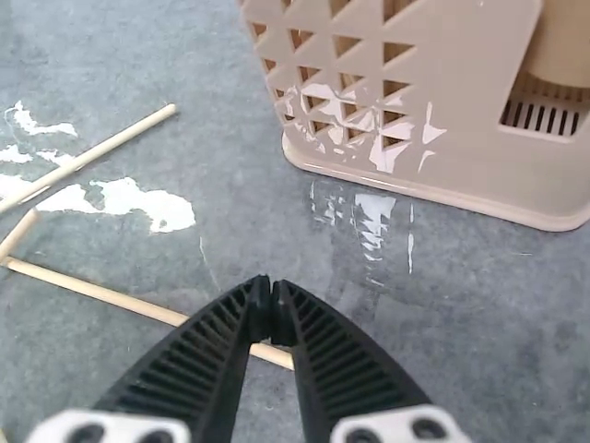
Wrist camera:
Would point (284, 51) be farther from the viewpoint than point (516, 29)?
Yes

Depth estimate for point (67, 379), please. [cm]
Relative to the camera, point (67, 379) sits at a depth of 18.6 centimetres.

Please report the distance between the lens and the table at (479, 313). [cm]
The distance between the lens and the table at (479, 313) is 16.8 centimetres.

What's the depth to point (548, 128) in cm?
Seen from the camera, point (548, 128) lies at a depth of 13.7 centimetres.

Find out if point (571, 295) is farther than 8 centimetres from the camera
Yes

How much distance separates the camera from point (362, 297) in cm?
The camera depth at point (362, 297) is 17.9 centimetres.

Checking: how far is point (285, 365) from my camera right now in cm?
Point (285, 365) sits 17.0 centimetres from the camera.

